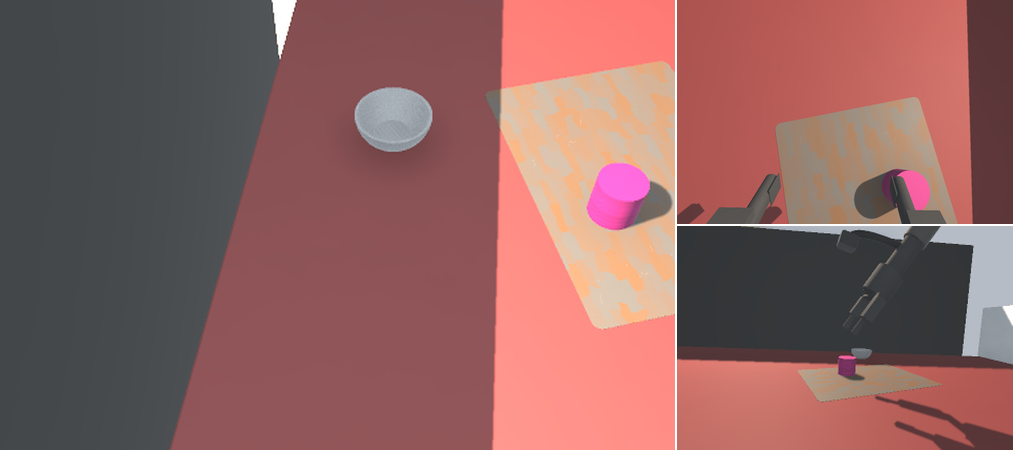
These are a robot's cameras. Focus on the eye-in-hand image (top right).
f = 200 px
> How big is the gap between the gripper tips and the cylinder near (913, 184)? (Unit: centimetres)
12.1 centimetres
